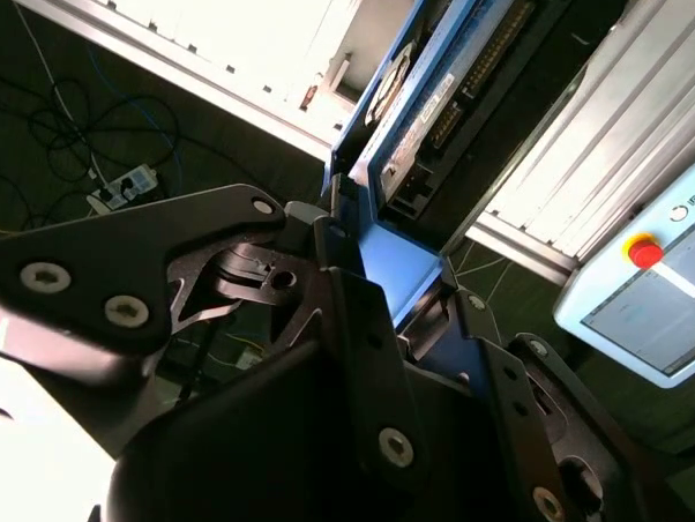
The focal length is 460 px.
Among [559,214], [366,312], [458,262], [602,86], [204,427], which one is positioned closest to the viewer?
[204,427]

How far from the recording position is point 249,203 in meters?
0.11

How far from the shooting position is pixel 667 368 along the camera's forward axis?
1.911 feet

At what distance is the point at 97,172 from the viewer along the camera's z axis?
137.1 cm

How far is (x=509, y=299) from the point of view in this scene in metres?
1.62

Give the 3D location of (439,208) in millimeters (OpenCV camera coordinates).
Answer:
(27, -15, 133)

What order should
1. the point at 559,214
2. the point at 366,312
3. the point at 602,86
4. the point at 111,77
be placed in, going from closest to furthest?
the point at 366,312 → the point at 602,86 → the point at 559,214 → the point at 111,77

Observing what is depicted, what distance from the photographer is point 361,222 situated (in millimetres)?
138

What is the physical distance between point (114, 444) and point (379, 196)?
103 mm

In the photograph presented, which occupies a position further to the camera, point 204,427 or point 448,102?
point 448,102

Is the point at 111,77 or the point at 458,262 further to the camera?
the point at 458,262

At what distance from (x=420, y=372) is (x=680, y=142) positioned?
0.52m

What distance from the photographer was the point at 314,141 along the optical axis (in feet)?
1.57

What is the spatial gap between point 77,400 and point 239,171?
4.485 ft

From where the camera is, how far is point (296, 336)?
97 mm

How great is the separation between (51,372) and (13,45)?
1.54 meters

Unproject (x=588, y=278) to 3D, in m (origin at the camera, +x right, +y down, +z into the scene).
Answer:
(0.271, 0.020, 0.516)

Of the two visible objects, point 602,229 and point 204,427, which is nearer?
point 204,427

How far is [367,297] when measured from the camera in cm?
9.5

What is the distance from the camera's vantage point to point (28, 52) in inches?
47.51

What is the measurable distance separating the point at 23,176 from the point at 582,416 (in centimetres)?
167.1

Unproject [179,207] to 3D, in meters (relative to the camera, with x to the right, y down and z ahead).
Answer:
(-0.035, -0.011, 0.094)

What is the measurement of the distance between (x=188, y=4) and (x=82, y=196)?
1.20 m
